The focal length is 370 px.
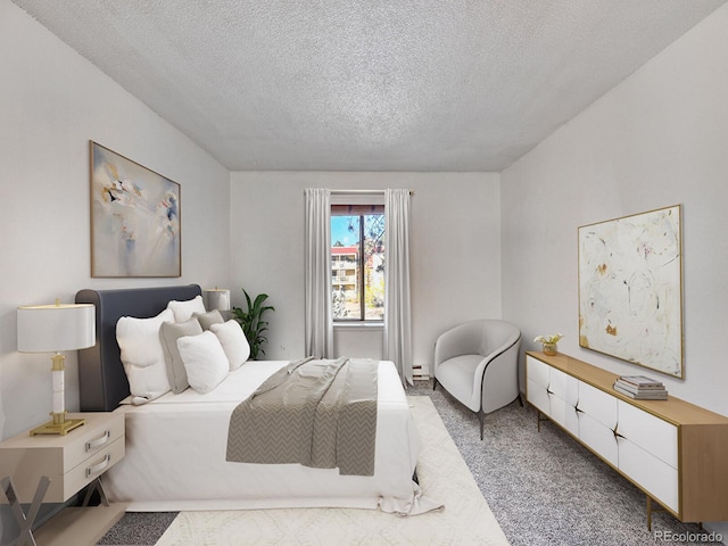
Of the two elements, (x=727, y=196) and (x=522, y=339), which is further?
(x=522, y=339)

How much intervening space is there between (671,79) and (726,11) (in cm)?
37

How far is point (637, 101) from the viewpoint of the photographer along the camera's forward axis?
247 cm

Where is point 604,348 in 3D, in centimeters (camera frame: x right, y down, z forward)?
(185, 58, 281)

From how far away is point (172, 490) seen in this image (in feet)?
7.43

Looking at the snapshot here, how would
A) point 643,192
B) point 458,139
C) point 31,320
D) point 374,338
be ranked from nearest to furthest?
point 31,320 < point 643,192 < point 458,139 < point 374,338

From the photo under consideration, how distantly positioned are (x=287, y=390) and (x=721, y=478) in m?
2.44

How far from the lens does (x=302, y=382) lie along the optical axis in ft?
9.28

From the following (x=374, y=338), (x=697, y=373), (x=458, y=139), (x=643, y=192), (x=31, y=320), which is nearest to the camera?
(x=31, y=320)

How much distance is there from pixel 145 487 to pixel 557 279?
12.1 feet

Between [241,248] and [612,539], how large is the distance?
4.53m

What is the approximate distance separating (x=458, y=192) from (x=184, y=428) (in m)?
4.19

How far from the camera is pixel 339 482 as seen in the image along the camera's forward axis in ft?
7.47

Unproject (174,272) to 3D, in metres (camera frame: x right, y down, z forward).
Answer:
(-1.77, -0.01, 3.41)

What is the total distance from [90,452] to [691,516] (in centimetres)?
301

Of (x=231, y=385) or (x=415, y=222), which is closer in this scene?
(x=231, y=385)

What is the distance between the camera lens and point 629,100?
2.54 metres

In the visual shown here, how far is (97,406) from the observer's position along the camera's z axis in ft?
7.46

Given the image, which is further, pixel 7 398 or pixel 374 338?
pixel 374 338

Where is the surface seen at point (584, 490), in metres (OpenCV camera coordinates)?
(1.45, 1.44, 2.42)

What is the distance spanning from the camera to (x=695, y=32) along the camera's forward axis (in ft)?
6.66

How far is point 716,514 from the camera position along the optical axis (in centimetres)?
178

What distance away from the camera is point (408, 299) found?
479cm
